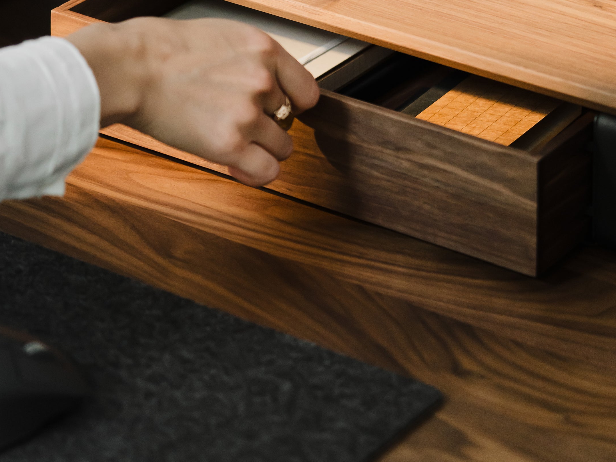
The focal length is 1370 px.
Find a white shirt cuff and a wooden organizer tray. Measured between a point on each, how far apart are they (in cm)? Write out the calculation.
White shirt cuff: at (44, 113), depth ≈ 70.4 cm
Wooden organizer tray: at (403, 158), depth ≈ 80.8 cm
Gap across the image ≈ 19.7 cm
Depth gap = 80.8 − 70.4 = 10.4 cm
Total distance = √(gap across the image² + depth gap²) = √(19.7² + 10.4²) = 22.3 cm
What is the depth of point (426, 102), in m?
0.890
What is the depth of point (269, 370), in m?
0.722
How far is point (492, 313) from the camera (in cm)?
77.8
